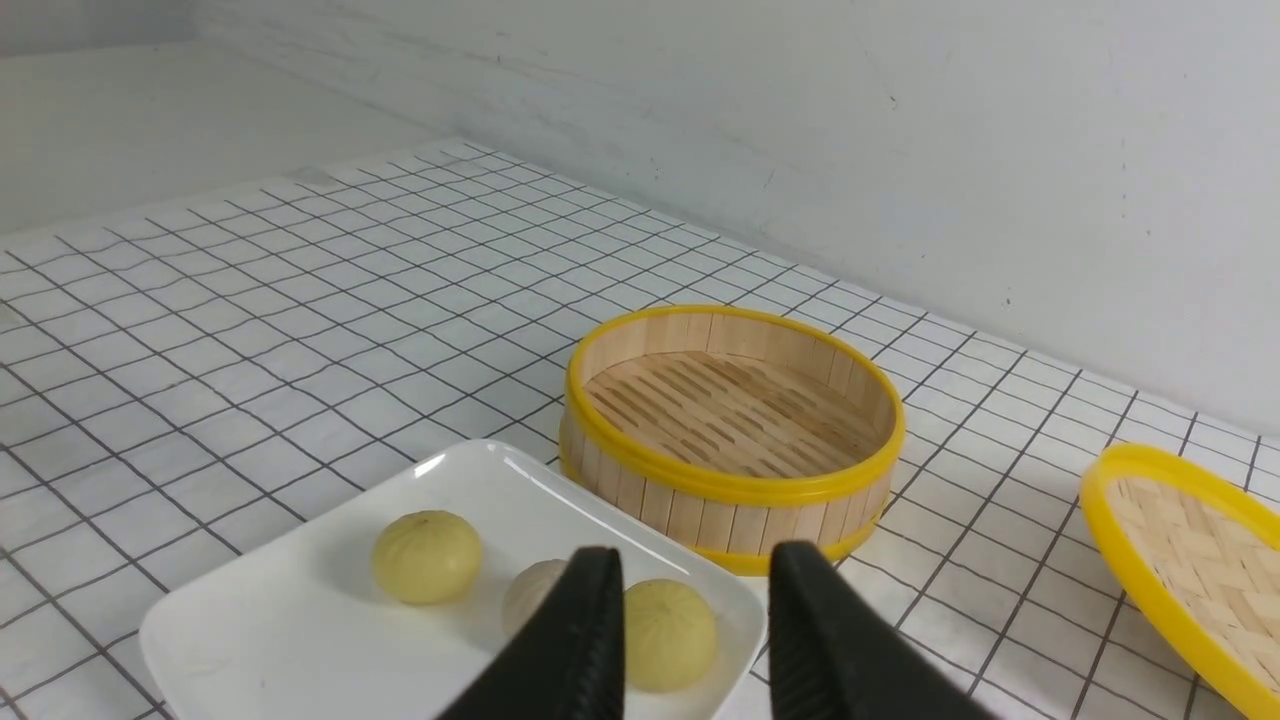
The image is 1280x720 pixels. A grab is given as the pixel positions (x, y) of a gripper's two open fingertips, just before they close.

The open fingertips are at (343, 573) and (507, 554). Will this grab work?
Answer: Yes

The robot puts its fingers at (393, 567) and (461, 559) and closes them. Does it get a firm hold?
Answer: No

